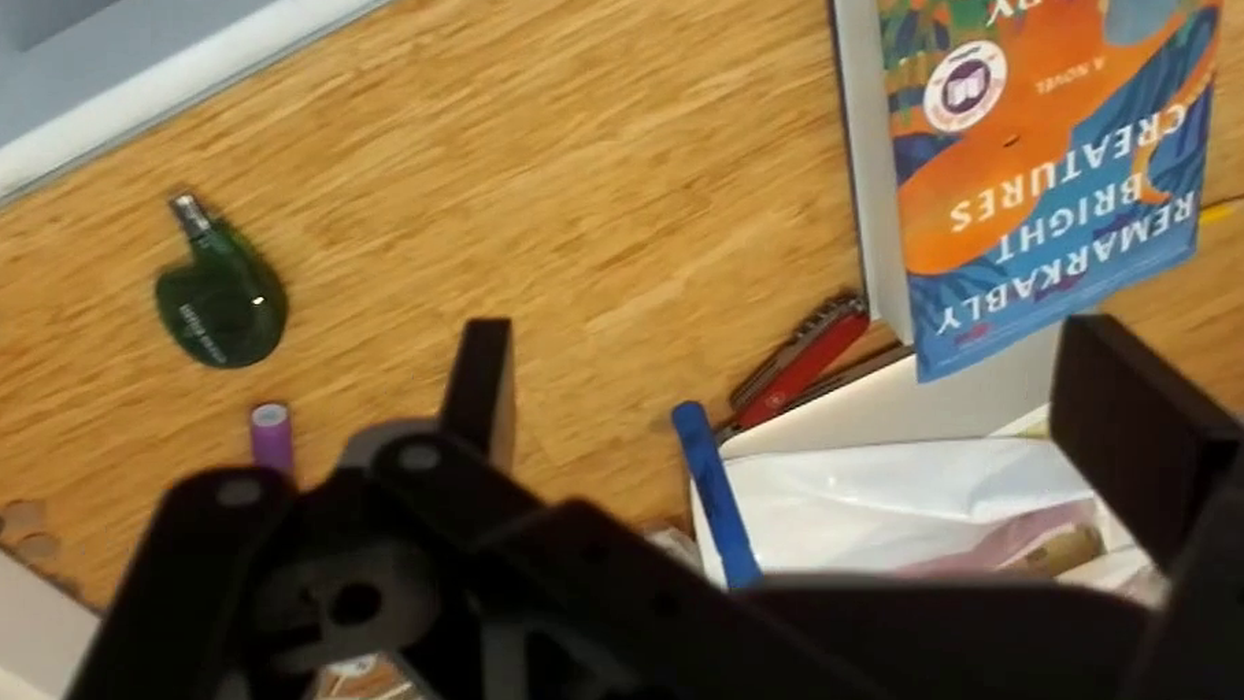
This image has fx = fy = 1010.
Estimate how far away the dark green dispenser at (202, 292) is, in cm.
43.8
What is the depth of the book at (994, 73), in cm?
43.1
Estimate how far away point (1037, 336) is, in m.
0.548
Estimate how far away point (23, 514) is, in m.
0.504
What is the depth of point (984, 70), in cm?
40.2
